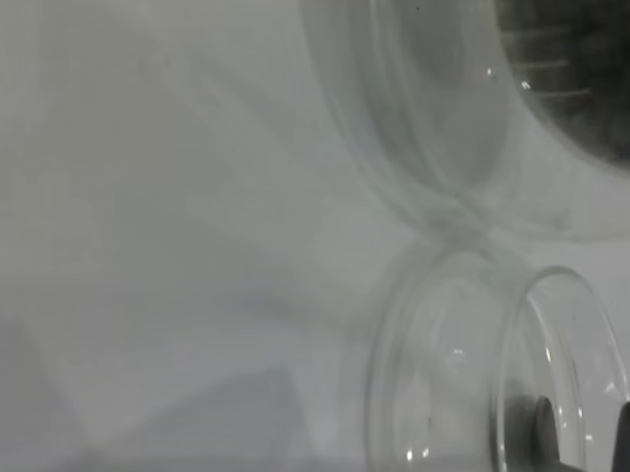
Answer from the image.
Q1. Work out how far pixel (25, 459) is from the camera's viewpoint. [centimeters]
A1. 11.9 centimetres

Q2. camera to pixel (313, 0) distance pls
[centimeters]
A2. 18.1 centimetres

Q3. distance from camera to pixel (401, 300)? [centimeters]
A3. 19.2 centimetres

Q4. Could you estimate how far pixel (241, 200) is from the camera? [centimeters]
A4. 15.7 centimetres

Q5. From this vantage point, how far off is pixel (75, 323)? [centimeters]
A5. 12.8 centimetres

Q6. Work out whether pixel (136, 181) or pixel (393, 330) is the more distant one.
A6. pixel (393, 330)

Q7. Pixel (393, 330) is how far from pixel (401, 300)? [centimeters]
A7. 0.7 centimetres

